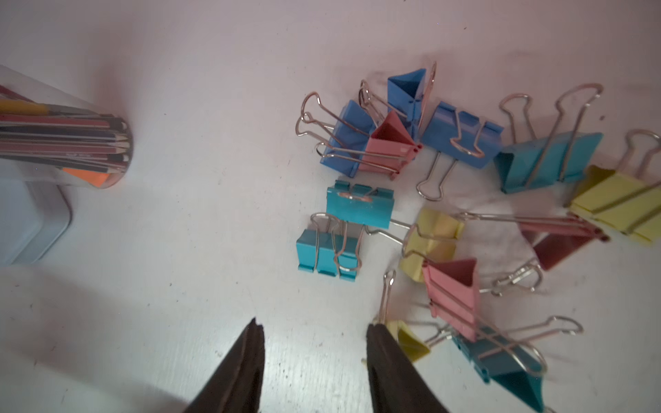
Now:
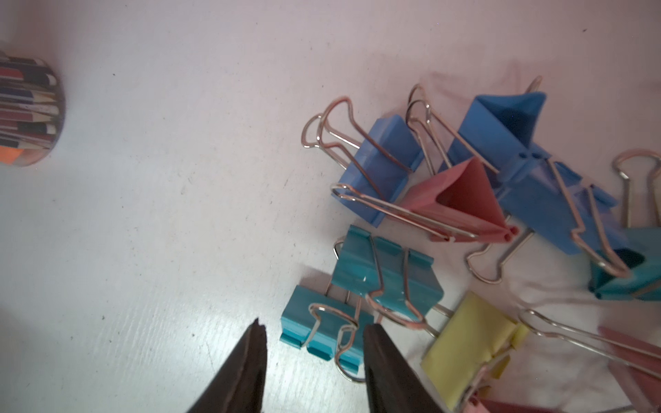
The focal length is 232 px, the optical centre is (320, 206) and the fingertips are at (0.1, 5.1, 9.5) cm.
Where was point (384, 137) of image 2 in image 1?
[345, 115]
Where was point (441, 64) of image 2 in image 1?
[380, 65]
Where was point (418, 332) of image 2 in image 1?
[393, 245]
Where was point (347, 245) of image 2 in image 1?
[333, 186]
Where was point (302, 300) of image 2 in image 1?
[309, 236]
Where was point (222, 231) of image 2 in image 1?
[250, 204]
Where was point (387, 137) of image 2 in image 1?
[347, 115]
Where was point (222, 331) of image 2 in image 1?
[257, 275]
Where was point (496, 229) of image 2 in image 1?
[409, 148]
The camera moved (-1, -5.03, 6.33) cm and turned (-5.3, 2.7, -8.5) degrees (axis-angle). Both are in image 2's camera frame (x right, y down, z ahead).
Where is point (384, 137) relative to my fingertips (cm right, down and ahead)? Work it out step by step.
Same point in image 1: (345, 115)
Lens distortion: small, but non-square pixels can throw off triangulation
Estimated depth ≈ 11.4 cm
Right of the camera ≈ 3.1 cm
Down from the camera ≈ -3.2 cm
From the fingertips = (right, down, depth) - fingertips = (3.1, -3.2, 11.4) - (0.1, 5.1, 9.5) = (3.0, -8.3, 1.9) cm
Between the fingers? no
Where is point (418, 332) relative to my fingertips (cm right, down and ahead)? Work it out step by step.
Same point in image 1: (393, 245)
Lens distortion: small
With the camera's turn undone = (393, 245) rotated by (5.3, -2.7, 8.5) degrees = (376, 232)
Shift in y = 232 - 332 = -100 px
Pixels from centre = 232 - 206 = 26 px
Depth = (focal length * move down - pixels from centre * move ahead) / shift = (232 * (-5.03) - 26 * 6.33) / (-100) = (-1166.96 - 164.58) / (-100) = -1331.54 / (-100) = 13.3 cm
Right of the camera ≈ 5.7 cm
Down from the camera ≈ 6.7 cm
From the fingertips = (right, down, depth) - fingertips = (5.7, 6.7, 13.3) - (0.1, 5.1, 9.5) = (5.6, 1.6, 3.8) cm
Between the fingers? no
